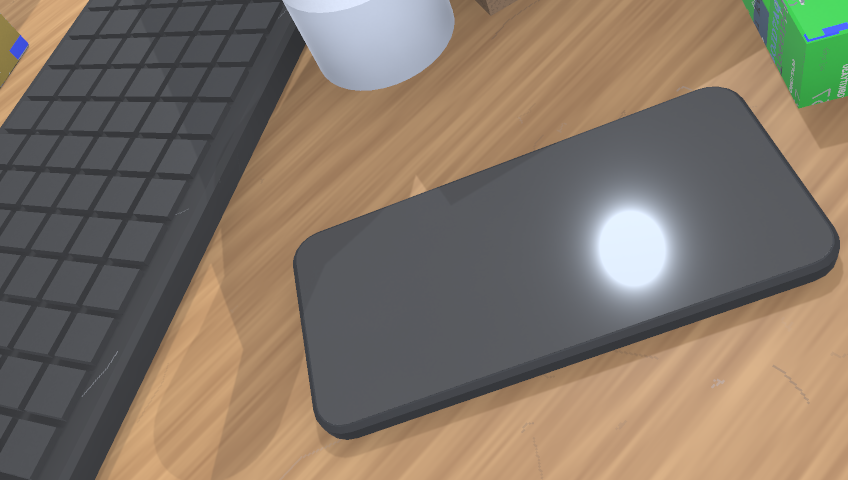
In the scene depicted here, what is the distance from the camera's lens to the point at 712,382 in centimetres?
20.5

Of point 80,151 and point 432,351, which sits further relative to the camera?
point 80,151

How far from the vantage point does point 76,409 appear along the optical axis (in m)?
0.244

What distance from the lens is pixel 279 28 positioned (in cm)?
32.4

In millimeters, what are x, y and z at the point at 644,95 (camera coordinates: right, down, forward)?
(75, -49, 265)

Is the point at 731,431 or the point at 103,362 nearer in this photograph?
the point at 731,431

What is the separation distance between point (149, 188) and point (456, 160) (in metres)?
0.114

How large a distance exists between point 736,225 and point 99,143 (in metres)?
0.240

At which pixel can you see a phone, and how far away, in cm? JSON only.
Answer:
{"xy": [553, 261], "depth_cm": 23.0}

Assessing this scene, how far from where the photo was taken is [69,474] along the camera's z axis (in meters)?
0.233

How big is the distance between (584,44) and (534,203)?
7.9cm

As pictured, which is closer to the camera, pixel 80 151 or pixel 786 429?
pixel 786 429

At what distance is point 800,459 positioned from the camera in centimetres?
18.8

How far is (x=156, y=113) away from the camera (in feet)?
1.023

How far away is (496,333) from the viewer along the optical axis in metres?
0.222

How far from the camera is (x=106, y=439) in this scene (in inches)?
9.66

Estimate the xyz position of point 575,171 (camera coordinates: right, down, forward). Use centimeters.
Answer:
(4.8, -2.2, 24.5)

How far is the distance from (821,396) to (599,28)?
15.5 centimetres
